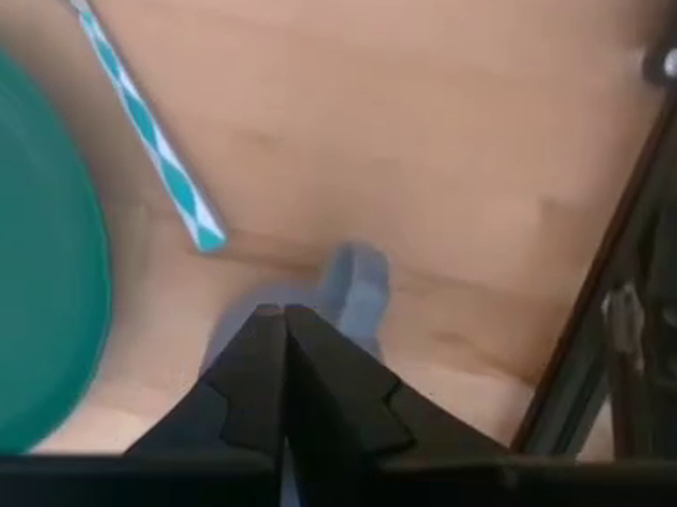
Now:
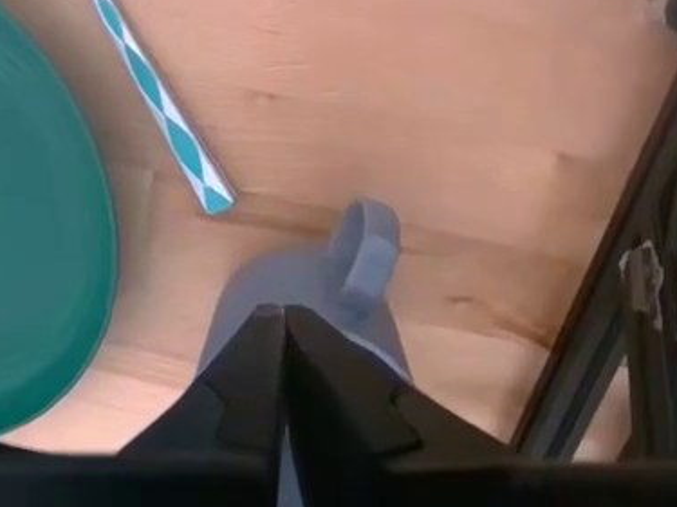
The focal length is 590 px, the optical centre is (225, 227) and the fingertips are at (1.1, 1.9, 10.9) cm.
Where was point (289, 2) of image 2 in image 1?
[283, 48]
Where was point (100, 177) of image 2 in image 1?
[94, 214]
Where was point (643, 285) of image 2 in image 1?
[625, 327]
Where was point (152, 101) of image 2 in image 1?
[147, 142]
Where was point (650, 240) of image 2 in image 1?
[631, 284]
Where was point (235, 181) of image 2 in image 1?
[227, 219]
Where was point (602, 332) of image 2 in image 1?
[586, 370]
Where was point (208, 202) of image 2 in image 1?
[201, 240]
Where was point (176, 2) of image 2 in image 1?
[171, 46]
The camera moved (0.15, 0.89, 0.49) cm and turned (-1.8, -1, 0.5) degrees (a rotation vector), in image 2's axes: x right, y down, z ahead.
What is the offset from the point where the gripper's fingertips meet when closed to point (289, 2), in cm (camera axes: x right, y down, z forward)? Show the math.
In image 1: (283, 48)
Lens distortion: small
Without the rotation = (283, 48) rotated by (1.8, 1, -0.5) degrees = (292, 27)
Shift in y = 27 − 2 = 25 px
Pixels from centre = 27 − 227 = -200 px
Depth = (focal length × move down − pixels from centre × move ahead) / shift = (590 × 0.89 − (-200) × 0.49) / 25 = (525.1 − (-98)) / 25 = 623.1 / 25 = 24.9 cm
Right of the camera = (x − centre x) × depth / focal length = (289 − 225) × 24.9 / 590 = 2.7 cm
Down from the camera = (y − centre y) × depth / focal length = (2 − 227) × 24.9 / 590 = -9.5 cm
From the fingertips = (right, down, depth) − fingertips = (2.7, -9.5, 24.9) − (1.1, 1.9, 10.9) = (1.6, -11.4, 14.0) cm
Between the fingers? no
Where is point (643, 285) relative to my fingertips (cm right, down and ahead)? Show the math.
In image 1: (625, 327)
Lens distortion: small
Without the rotation = (625, 327) rotated by (1.8, 1, -0.5) degrees = (639, 306)
Shift in y = 306 − 285 = 21 px
Pixels from centre = 306 − 227 = 79 px
Depth = (focal length × move down − pixels from centre × move ahead) / shift = (590 × 0.89 − 79 × 0.49) / 21 = (525.1 − 38.71) / 21 = 486.39 / 21 = 23.2 cm
Right of the camera ≈ 16.7 cm
Down from the camera ≈ 2.3 cm
From the fingertips = (right, down, depth) − fingertips = (16.7, 2.3, 23.2) − (1.1, 1.9, 10.9) = (15.6, 0.4, 12.3) cm
Between the fingers? no
